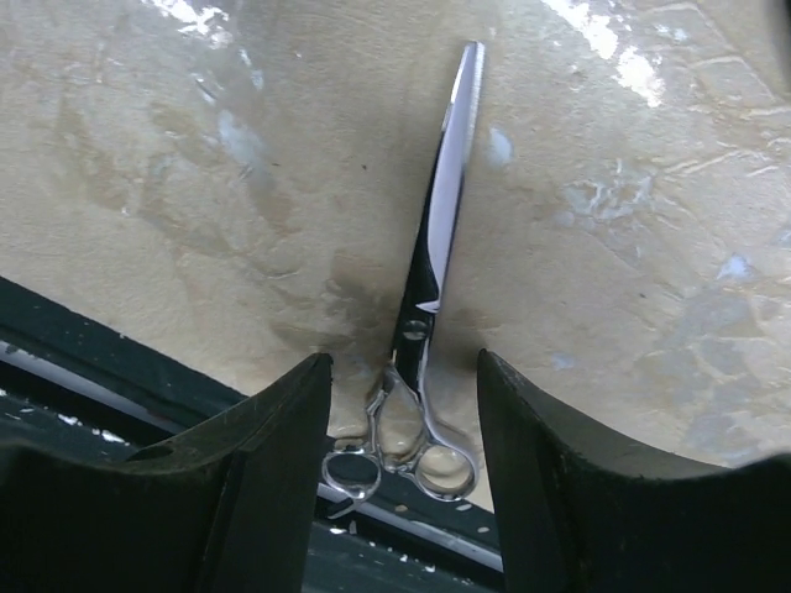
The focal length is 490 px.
- the scissors located at (404,370) observed depth: 6 in
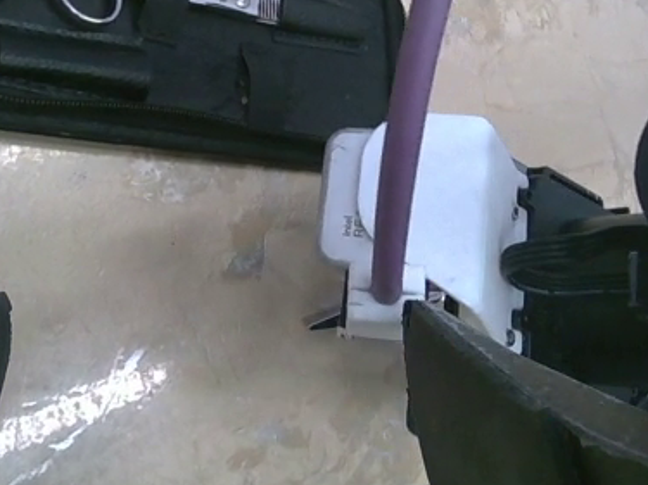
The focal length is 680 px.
- the black case located at (178,76) observed depth: 10 in
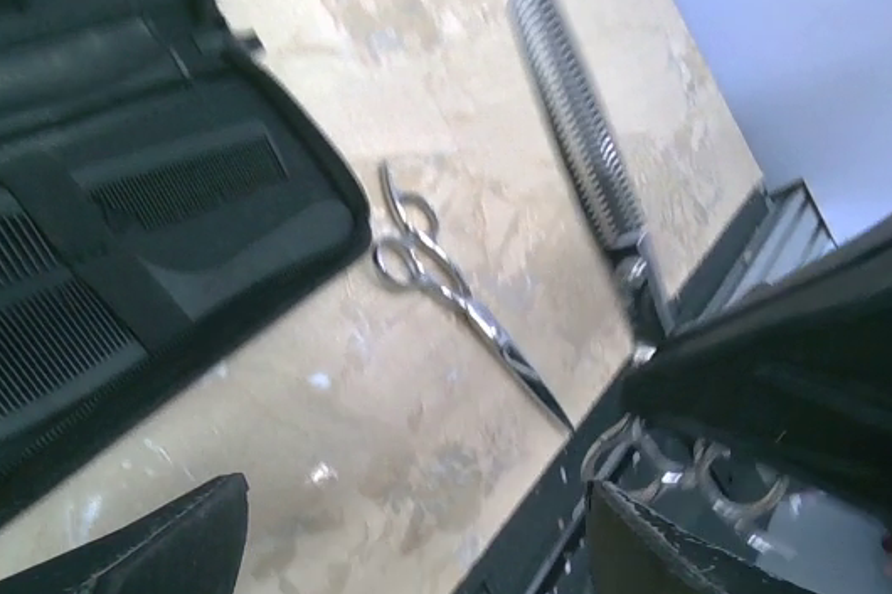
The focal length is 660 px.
- the case located at (123,199) observed depth: 9 in
